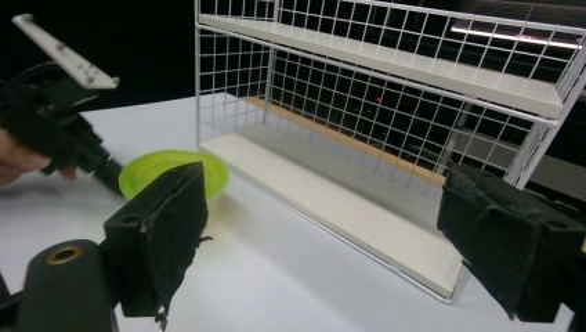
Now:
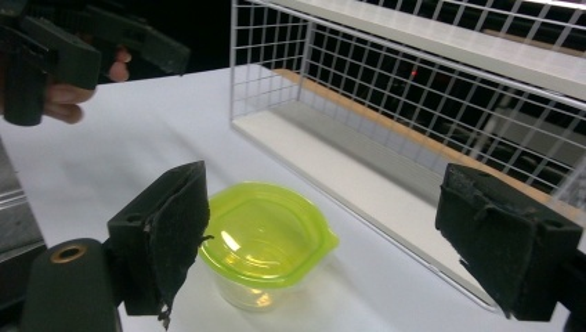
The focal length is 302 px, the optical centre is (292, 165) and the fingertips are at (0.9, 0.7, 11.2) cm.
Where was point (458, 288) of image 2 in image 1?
[416, 284]
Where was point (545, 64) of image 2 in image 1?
[498, 84]
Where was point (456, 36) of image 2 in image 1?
[418, 62]
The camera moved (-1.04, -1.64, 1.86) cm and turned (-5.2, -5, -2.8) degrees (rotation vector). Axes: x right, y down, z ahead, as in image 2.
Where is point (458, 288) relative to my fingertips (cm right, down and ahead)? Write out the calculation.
Same point in image 1: (416, 284)
Lens distortion: small
With the camera's turn undone = (416, 284) rotated by (5.2, 5, 2.8) degrees = (438, 264)
Shift in y = 264 - 288 = -24 px
Pixels from centre = 264 - 165 = 99 px
Depth = (focal length * move down - pixels from centre * move ahead) / shift = (302 * (-1.64) - 99 * 1.86) / (-24) = (-495.28 - 184.14) / (-24) = -679.42 / (-24) = 28.3 cm
Right of the camera ≈ 15.7 cm
Down from the camera ≈ 11.6 cm
From the fingertips = (right, down, depth) - fingertips = (15.7, 11.6, 28.3) - (0.9, 0.7, 11.2) = (14.8, 10.9, 17.1) cm
Between the fingers? no
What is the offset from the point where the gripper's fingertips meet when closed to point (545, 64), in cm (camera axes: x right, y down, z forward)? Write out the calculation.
Same point in image 1: (498, 84)
Lens distortion: small
With the camera's turn undone = (498, 84) rotated by (5.2, 5, 2.8) degrees = (551, 59)
Shift in x = 551 - 545 = 6 px, too small to triangulate
Depth by eye ≈ 22.7 cm
Right of the camera ≈ 19.2 cm
Down from the camera ≈ -7.7 cm
From the fingertips = (right, down, depth) - fingertips = (19.2, -7.7, 22.7) - (0.9, 0.7, 11.2) = (18.3, -8.4, 11.5) cm
Between the fingers? no
